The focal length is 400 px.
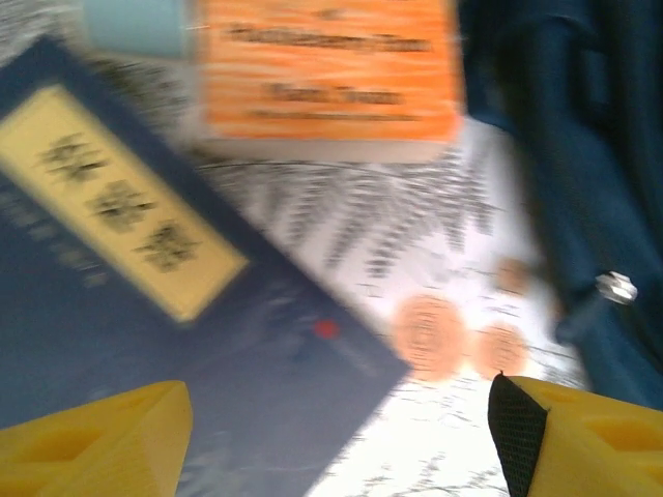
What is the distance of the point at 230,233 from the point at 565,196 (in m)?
0.144

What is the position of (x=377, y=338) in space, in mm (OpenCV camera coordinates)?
(17, 36, 163)

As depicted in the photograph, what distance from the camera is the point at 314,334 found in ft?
0.514

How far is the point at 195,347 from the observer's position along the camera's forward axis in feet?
0.478

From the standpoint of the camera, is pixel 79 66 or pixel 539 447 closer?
pixel 539 447

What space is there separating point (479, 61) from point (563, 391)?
0.544 feet

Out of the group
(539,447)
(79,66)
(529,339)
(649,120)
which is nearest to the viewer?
(539,447)

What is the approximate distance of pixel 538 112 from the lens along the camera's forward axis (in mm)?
182

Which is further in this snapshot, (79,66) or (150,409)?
(79,66)

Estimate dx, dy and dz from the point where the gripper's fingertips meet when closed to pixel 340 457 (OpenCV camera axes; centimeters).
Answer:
(0.0, 4.7, 6.3)

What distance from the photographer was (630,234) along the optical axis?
0.173 metres

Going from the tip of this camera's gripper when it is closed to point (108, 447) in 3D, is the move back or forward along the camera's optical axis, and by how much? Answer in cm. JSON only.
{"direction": "back", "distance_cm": 3.1}

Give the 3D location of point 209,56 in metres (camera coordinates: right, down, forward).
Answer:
(-0.048, -0.074, 0.153)

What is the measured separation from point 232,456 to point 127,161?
0.114 meters

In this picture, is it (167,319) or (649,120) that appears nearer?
(167,319)

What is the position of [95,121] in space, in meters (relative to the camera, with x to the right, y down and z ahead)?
(-0.086, -0.046, 0.144)

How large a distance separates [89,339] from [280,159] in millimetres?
100

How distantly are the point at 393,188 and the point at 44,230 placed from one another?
14.0cm

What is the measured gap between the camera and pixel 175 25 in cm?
13.5

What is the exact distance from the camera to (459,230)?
7.85 inches

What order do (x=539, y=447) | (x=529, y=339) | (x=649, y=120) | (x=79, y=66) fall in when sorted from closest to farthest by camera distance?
(x=539, y=447)
(x=79, y=66)
(x=649, y=120)
(x=529, y=339)

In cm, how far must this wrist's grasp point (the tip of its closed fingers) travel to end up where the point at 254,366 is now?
6.6

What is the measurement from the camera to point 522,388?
8.0cm

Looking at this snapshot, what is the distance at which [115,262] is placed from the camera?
0.464ft

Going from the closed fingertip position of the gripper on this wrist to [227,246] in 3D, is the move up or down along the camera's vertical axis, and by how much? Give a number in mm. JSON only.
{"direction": "up", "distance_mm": 35}

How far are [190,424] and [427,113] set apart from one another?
0.145m

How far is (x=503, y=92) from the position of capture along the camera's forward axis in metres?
0.191
